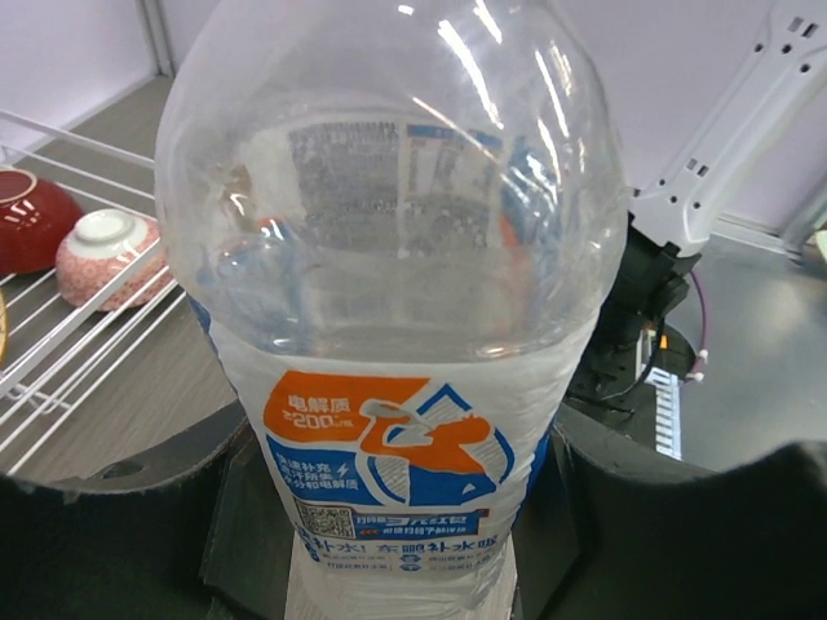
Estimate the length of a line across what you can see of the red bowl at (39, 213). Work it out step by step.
Physical span ≈ 9.0 cm
Edge pixels: (41, 178), (41, 269)
Span in pixels = 269 - 178 = 91 px
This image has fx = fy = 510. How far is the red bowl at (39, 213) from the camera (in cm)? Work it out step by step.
Depth = focal length × physical span / span in pixels = 510 × 9.0 / 91 = 50.4 cm
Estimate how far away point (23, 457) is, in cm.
39.1
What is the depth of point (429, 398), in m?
0.070
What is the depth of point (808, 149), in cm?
63.6
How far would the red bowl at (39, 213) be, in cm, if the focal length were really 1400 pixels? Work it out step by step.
Depth = focal length × physical span / span in pixels = 1400 × 9.0 / 91 = 138.5 cm
